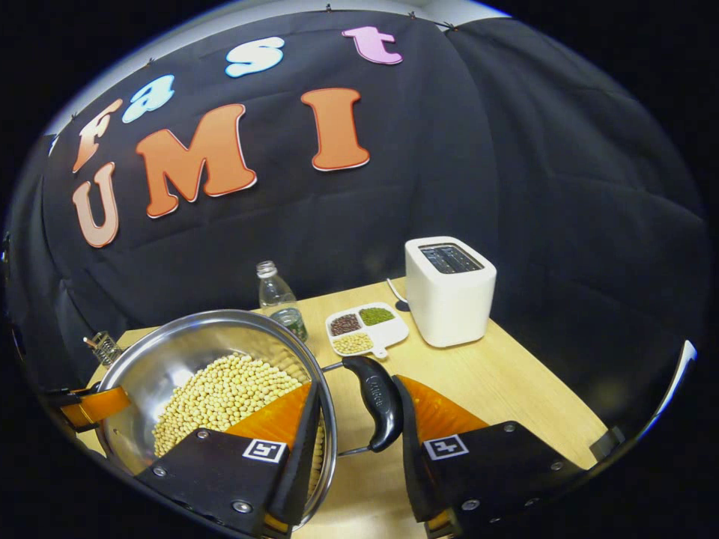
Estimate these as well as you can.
pixel x=377, y=110 or pixel x=281, y=339 farther away - Pixel x=377, y=110
depth at pixel x=220, y=287 - 619 mm
pixel x=317, y=254 to pixel x=272, y=406 straight line - 584 mm
closest between pixel x=317, y=254 and pixel x=281, y=355 - Pixel x=281, y=355
pixel x=413, y=409 depth (from camera) - 94 mm
depth of pixel x=272, y=406 - 97 mm
Euclidean pixel x=377, y=110–pixel x=281, y=355 - 688 mm
